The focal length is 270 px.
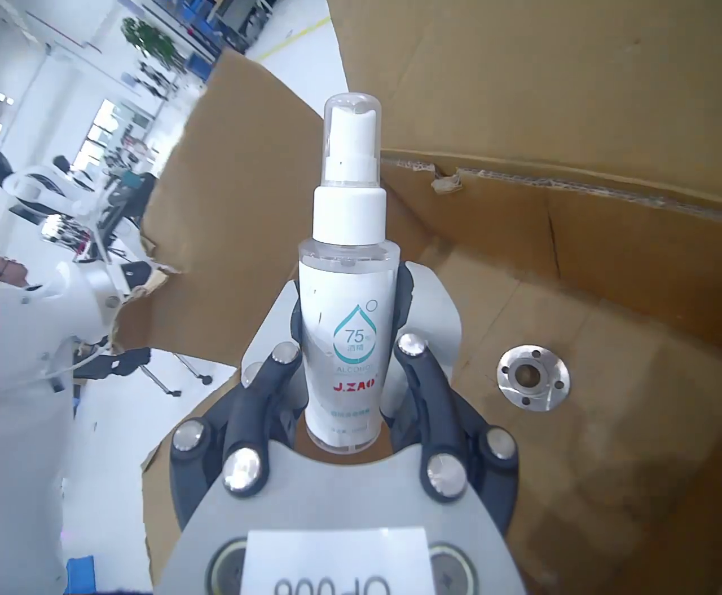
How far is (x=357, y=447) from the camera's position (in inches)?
4.90

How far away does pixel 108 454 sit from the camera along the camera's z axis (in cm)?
261.4

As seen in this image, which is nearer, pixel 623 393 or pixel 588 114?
pixel 588 114

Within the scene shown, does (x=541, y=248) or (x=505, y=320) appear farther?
(x=505, y=320)

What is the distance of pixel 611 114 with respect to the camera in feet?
0.305

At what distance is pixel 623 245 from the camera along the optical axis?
136 mm

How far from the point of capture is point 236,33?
12.338ft

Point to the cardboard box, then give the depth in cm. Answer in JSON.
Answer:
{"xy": [564, 236], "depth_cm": 16.4}

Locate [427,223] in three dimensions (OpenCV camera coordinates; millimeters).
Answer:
(87, -73, 303)

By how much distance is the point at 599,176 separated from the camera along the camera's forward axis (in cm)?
10.8

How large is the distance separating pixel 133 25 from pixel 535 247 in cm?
635.1

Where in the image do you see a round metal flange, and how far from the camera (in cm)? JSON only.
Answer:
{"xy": [533, 378], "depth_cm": 22.8}

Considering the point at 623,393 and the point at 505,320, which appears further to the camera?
the point at 505,320

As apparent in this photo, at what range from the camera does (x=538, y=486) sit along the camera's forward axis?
0.206 m

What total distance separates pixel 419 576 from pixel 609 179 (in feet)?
0.494

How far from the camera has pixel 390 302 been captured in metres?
0.108

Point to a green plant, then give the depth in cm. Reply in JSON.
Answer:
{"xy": [150, 42], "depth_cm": 393.5}

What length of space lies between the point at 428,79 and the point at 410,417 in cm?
17.0

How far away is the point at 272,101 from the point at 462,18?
0.427 feet

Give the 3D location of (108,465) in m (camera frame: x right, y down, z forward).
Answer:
(-2.389, 1.754, 2.535)
